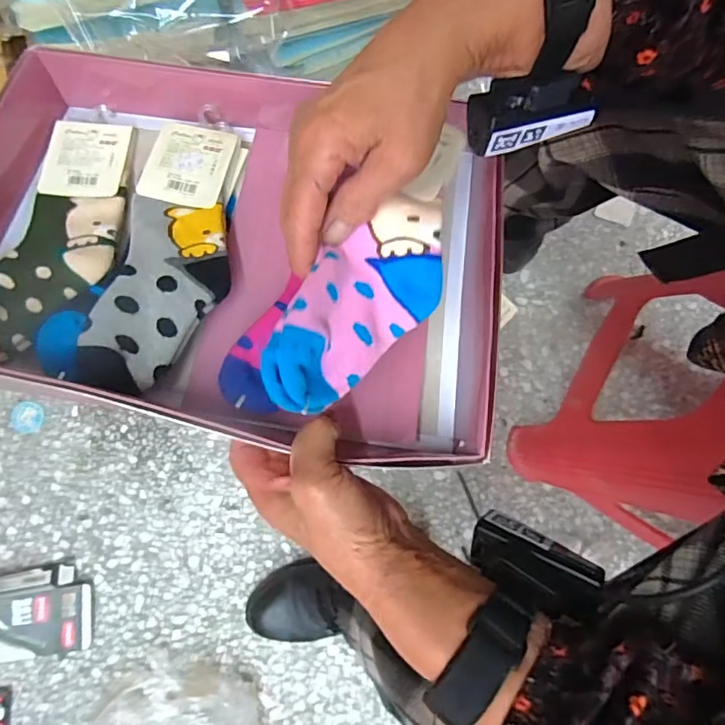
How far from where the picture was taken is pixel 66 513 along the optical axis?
2.371 ft

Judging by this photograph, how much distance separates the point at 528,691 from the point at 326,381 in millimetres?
169

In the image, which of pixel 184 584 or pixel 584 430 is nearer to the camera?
pixel 584 430

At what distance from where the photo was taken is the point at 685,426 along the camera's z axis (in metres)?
0.519

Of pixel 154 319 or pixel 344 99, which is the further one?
pixel 154 319

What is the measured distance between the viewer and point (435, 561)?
296mm

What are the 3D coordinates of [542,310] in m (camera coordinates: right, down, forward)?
(0.273, -0.083, 0.805)

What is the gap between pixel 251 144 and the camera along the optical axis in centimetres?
41.4

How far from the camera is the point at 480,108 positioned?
0.297 m

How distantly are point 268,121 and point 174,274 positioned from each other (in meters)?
0.168

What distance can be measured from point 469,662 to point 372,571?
60 millimetres

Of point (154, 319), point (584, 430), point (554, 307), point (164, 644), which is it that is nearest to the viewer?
point (154, 319)

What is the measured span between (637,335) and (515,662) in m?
0.687

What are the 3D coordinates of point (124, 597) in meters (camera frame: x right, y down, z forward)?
(-0.328, 0.318, 0.725)

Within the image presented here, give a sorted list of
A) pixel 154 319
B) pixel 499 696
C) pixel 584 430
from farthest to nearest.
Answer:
pixel 584 430, pixel 154 319, pixel 499 696

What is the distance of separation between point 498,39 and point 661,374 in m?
0.725

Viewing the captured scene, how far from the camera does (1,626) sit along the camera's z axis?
0.664 m

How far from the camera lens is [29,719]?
2.308 feet

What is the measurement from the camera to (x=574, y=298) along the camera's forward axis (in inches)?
32.38

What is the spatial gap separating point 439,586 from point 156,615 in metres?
0.593

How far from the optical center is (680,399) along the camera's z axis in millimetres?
830

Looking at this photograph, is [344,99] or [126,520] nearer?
[344,99]

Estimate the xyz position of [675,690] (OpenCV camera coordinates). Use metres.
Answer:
(0.143, 0.148, 0.263)
